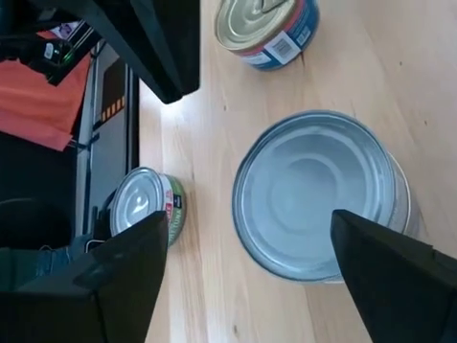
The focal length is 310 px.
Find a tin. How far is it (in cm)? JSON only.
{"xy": [265, 28], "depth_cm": 24.2}
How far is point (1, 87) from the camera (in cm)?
205.5
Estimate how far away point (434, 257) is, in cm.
6.8
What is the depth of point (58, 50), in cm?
61.4
